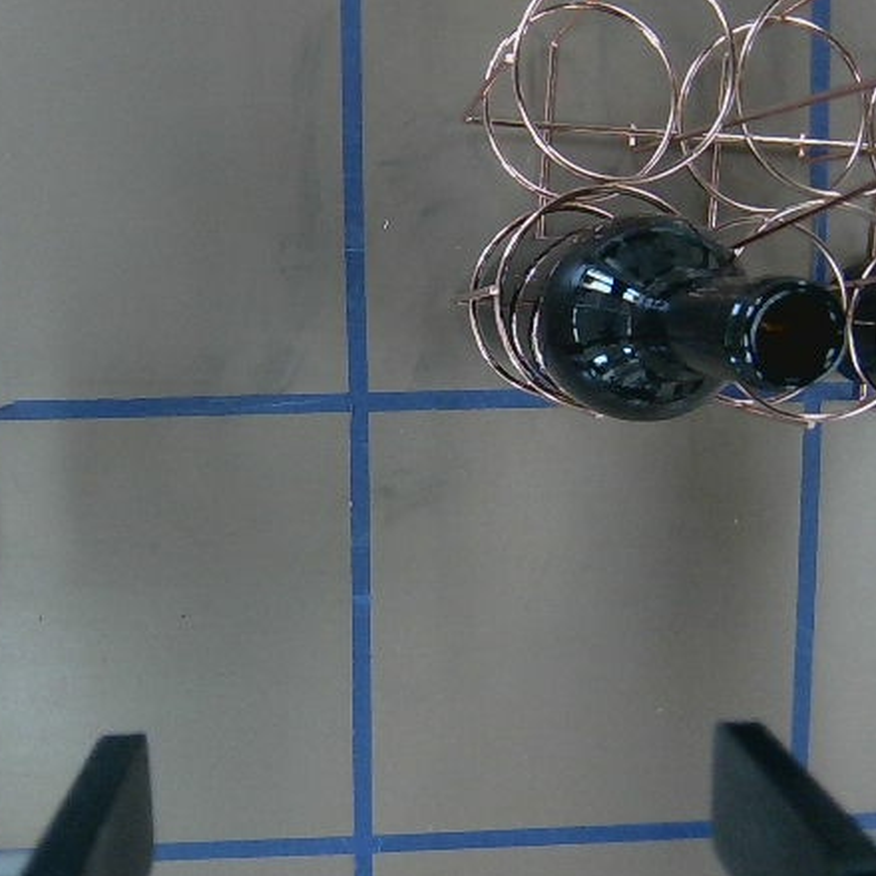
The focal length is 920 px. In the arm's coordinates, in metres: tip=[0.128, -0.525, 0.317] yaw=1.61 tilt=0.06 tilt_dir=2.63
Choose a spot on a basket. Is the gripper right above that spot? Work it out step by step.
Basket: pixel (671, 50)
Where the gripper would land: (363, 495)
Error right in the picture ≈ 0.159 m
Error up in the picture ≈ 0.224 m
Picture right, in the arm's axes = (cos(yaw), sin(yaw)) = (cos(1.61), sin(1.61)) = (-0.039, 0.999)
Picture up, in the arm's axes = (-sin(yaw), cos(yaw)) = (-0.999, -0.039)
Move = error right × picture right + error up × picture up = 0.159 × (-0.039, 0.999) + 0.224 × (-0.999, -0.039) = (-0.230, 0.150) m
Goal = tip + move = (0.128, -0.525) + (-0.230, 0.150) = (-0.102, -0.375) m
Distance to move = √((-0.230)² + 0.150²) = 0.275 m
Lined up (within 0.02 m)? 0.275 ≥ 0.02, so no
